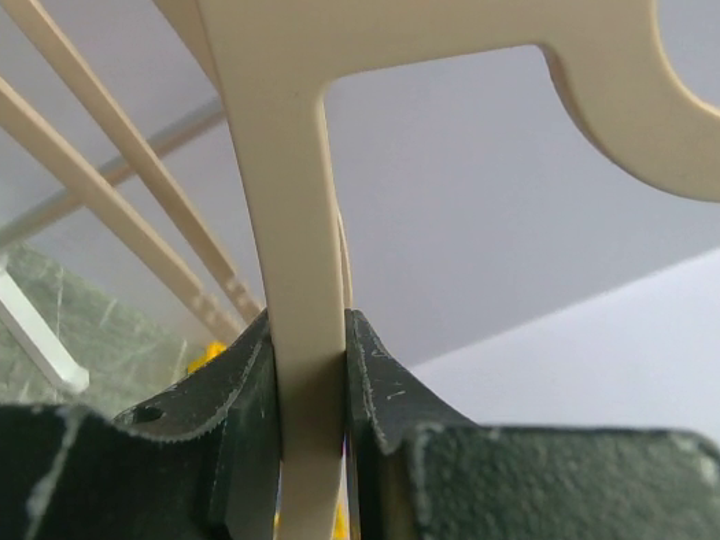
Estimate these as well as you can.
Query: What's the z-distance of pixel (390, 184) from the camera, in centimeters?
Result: 71.5 centimeters
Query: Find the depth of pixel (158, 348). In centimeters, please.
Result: 79.6 centimeters
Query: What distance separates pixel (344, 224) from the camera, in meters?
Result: 0.754 meters
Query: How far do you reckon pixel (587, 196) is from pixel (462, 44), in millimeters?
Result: 779 millimeters
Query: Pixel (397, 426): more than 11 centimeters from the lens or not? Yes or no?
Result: no
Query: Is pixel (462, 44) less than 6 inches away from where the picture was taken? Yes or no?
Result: yes
